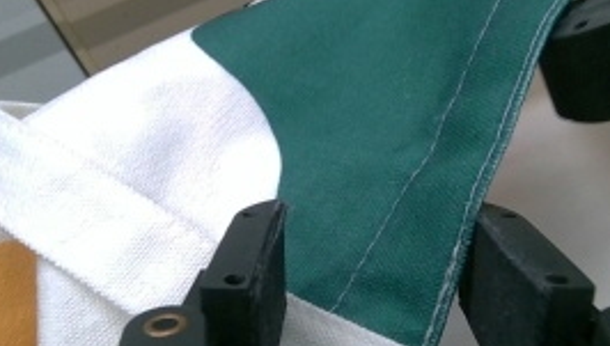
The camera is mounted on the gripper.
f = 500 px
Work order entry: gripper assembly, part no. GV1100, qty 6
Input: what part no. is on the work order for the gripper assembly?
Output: The part number is GV1100.
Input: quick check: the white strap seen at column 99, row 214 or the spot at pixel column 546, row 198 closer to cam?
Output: the white strap seen at column 99, row 214
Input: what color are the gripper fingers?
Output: black
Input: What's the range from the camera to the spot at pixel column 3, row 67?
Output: 1276 mm
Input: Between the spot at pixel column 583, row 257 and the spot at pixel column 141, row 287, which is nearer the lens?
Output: the spot at pixel column 141, row 287
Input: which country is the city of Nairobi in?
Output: Kenya
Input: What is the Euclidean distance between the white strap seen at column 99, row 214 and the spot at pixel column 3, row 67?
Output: 1388 mm
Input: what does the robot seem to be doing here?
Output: handling or gripping a piece of fabric
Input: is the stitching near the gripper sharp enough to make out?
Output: Yes, the individual stitch lines are visible, though the image is a bit soft and grainy.
